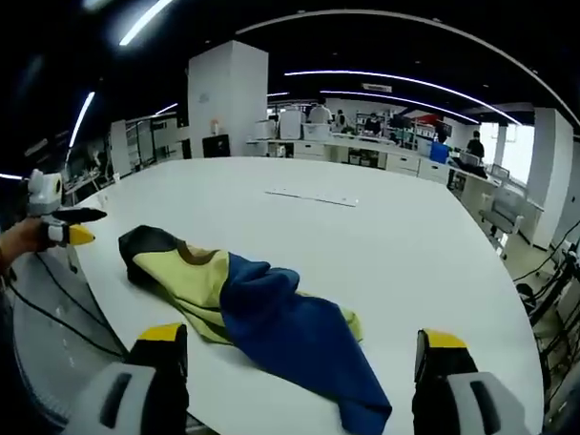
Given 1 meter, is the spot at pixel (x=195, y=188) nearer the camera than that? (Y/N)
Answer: Y
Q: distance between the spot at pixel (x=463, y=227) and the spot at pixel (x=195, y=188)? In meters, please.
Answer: Around 0.981 meters, point to point.
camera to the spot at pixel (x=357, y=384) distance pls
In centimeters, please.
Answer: Maybe 13.7 centimeters.
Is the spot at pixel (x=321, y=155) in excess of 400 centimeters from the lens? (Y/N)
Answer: N
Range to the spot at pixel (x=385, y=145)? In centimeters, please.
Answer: About 274.5 centimeters.
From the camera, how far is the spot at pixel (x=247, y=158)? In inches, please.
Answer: It's about 51.8 inches away.
